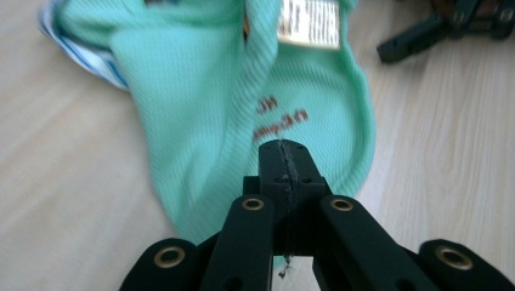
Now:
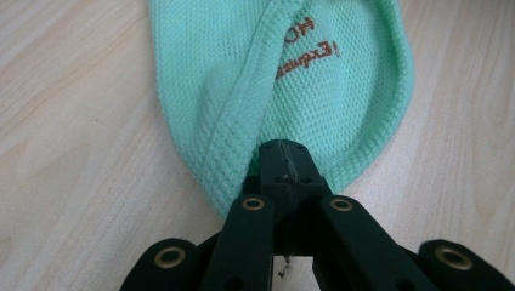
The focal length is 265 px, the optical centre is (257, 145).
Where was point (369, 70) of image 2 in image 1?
[342, 130]
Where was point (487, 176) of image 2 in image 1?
[439, 216]
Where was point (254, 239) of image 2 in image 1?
on the gripper
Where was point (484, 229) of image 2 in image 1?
hidden
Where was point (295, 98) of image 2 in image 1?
hidden
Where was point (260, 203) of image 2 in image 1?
on the gripper
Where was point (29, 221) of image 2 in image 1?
[62, 264]
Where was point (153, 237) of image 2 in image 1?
hidden
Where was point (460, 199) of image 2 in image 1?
[418, 236]
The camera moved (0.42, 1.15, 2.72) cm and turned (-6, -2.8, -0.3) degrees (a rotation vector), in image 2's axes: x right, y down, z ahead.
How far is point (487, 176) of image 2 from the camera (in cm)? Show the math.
Match in image 1: (439, 216)
Lens distortion: small
With the camera's turn undone = (439, 216) rotated by (6, 2.8, 0.3) degrees = (454, 190)
Parallax in x = 454 − 487 = -33 px
Pixels from centre = 454 − 257 = 197 px
Depth = (focal length × move right − pixels from centre × move ahead) / parallax = (265 × 0.42 − 197 × 2.72) / (-33) = (111.3 − 535.84) / (-33) = -424.54 / (-33) = 12.9 cm
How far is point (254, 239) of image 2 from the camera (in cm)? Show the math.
Match in image 1: it moves with the camera, so can't triangulate
Depth by eye ≈ 5.8 cm
